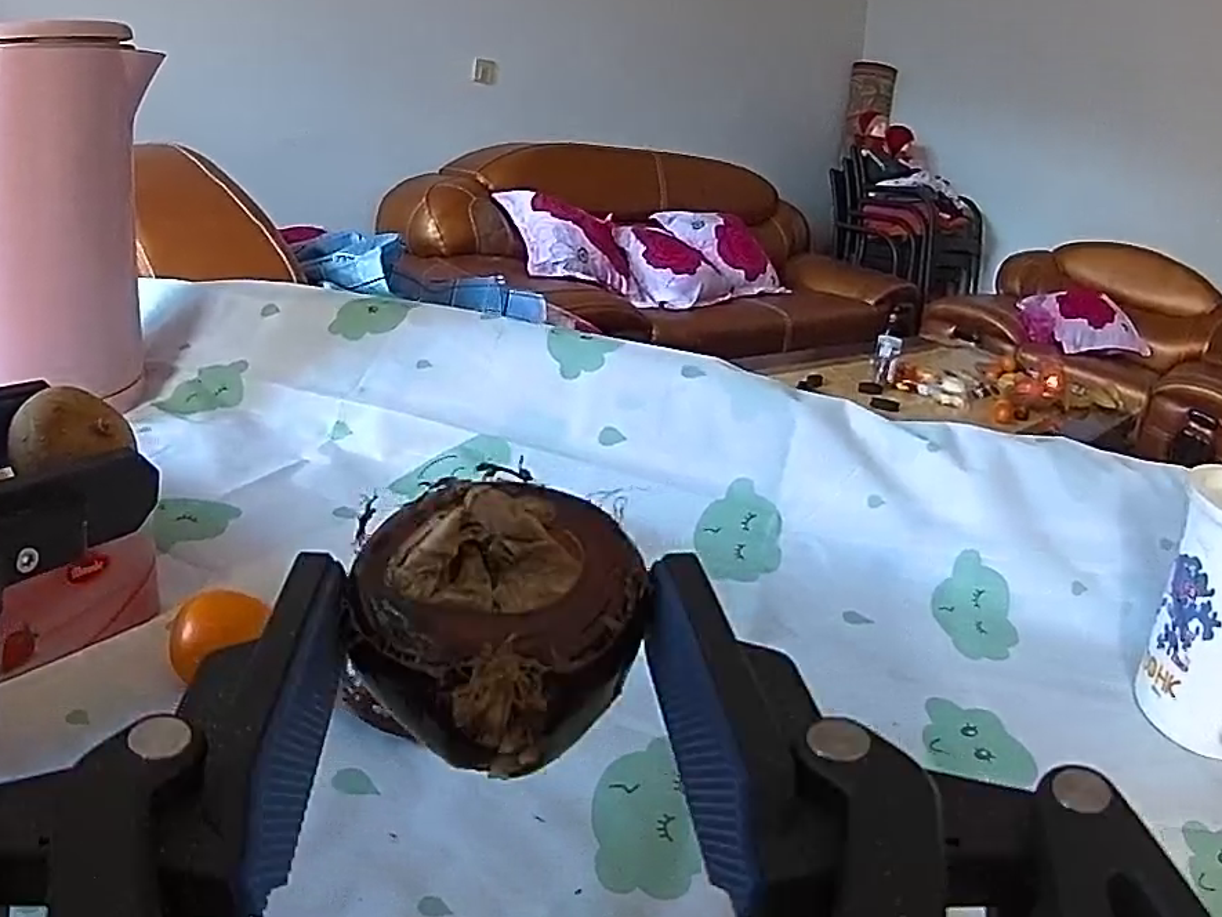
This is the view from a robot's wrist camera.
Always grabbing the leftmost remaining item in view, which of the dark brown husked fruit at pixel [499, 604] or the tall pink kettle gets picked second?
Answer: The dark brown husked fruit.
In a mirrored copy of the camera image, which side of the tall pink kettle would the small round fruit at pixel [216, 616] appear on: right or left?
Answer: Left.
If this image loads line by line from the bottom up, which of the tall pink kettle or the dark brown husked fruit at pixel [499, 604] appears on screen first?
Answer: The dark brown husked fruit.
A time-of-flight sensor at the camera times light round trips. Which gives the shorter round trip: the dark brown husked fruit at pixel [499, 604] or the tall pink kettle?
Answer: The dark brown husked fruit.
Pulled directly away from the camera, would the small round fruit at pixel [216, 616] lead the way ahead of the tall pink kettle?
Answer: No.
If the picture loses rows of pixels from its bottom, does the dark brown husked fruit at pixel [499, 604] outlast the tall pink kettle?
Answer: No.
